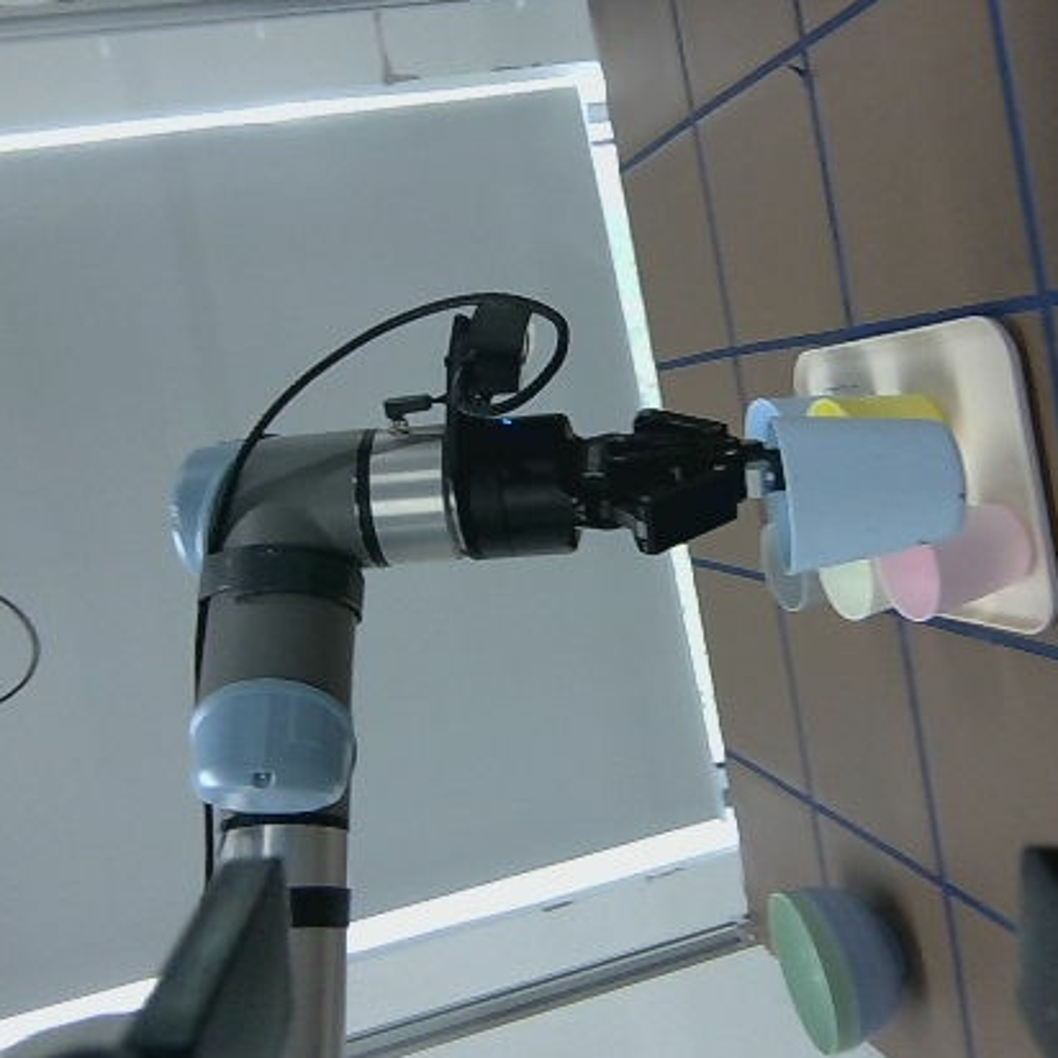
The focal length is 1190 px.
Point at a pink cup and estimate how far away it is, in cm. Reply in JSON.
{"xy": [930, 579], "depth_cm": 82.7}
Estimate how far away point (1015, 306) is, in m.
0.80
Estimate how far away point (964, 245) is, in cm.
84.3
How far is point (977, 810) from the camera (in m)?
0.95
